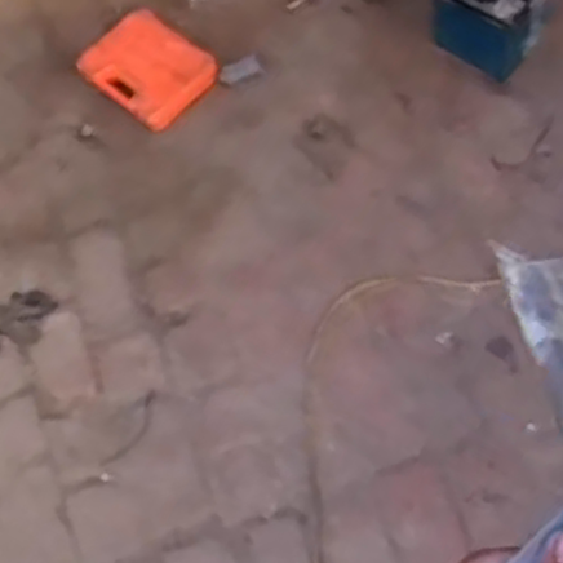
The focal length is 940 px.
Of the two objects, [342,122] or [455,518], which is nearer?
[455,518]

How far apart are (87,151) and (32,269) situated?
261 mm

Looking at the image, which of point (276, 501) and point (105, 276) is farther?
point (105, 276)

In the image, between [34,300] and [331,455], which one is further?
[34,300]

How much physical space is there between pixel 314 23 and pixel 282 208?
0.403 metres

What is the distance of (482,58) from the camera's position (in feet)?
6.049

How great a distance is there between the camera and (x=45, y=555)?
1566mm

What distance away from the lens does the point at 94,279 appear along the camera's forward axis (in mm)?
1763

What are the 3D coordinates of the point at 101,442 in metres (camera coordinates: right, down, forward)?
(-0.309, 0.276, 1.642)

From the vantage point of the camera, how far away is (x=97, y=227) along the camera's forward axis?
1.775 metres

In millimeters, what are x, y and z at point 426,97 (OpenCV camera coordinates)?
(286, -363, 1840)

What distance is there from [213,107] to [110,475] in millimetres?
749

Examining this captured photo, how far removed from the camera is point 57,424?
1662mm

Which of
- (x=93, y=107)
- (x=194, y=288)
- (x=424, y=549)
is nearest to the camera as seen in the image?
(x=424, y=549)

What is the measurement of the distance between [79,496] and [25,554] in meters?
0.122

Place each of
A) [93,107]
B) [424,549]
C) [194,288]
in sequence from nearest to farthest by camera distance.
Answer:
[424,549] < [194,288] < [93,107]

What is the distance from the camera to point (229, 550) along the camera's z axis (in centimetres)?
154.4

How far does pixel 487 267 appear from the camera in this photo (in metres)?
1.703

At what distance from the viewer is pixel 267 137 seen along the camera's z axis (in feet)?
5.895

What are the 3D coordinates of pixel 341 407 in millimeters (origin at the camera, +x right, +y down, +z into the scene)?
(102, 214, 1602)

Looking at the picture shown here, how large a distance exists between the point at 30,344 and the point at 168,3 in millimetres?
799

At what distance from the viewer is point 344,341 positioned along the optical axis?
1.652 meters

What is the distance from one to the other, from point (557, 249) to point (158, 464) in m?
0.809
